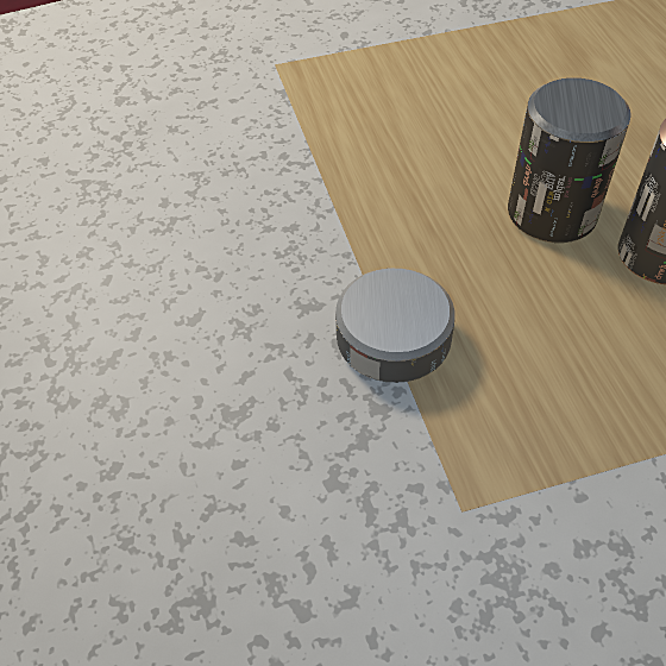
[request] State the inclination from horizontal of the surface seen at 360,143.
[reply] 0 deg
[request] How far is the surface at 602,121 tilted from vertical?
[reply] 90 deg
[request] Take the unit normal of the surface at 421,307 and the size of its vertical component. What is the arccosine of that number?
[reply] 0 deg
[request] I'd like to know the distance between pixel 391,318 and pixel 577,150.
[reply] 7.1 inches
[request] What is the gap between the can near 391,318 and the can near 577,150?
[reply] 4.3 inches
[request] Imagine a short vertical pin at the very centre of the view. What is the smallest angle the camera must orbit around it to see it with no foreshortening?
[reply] 52 deg
